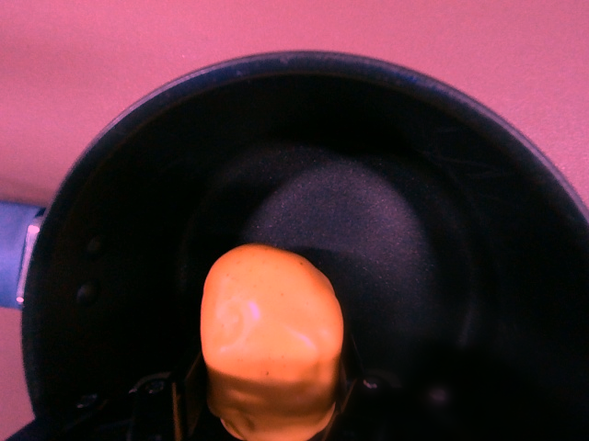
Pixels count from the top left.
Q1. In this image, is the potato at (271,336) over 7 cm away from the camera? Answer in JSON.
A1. {"estimate": true}

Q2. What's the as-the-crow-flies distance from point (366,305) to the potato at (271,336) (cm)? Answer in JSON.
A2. {"estimate_cm": 7.4}

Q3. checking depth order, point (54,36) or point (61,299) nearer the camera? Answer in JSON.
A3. {"estimate": "point (61,299)"}

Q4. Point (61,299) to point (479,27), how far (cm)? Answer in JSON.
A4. {"estimate_cm": 20.0}

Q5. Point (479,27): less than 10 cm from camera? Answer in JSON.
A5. {"estimate": false}

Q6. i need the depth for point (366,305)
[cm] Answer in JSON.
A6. {"estimate_cm": 17.5}

